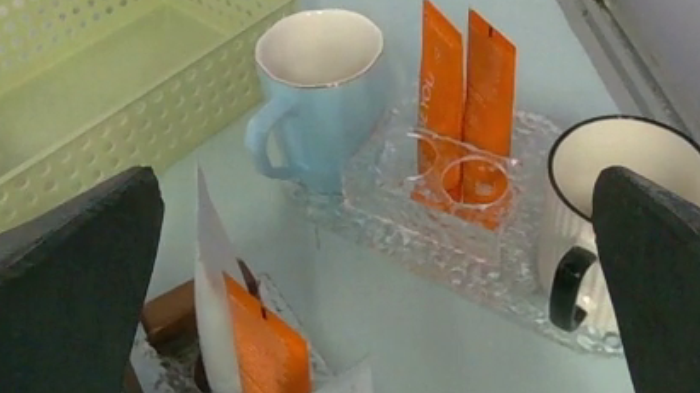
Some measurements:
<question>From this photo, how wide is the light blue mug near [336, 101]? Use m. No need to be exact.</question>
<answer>~0.08 meters</answer>
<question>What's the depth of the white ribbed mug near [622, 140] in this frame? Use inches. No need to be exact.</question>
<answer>~16 inches</answer>
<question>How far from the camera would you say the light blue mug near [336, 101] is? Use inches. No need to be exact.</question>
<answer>~17 inches</answer>
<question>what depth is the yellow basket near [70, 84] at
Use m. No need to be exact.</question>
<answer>~0.63 meters</answer>
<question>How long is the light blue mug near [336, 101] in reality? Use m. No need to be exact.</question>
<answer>~0.12 meters</answer>
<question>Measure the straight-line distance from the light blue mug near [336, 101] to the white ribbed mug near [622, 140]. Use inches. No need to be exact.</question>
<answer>~7 inches</answer>
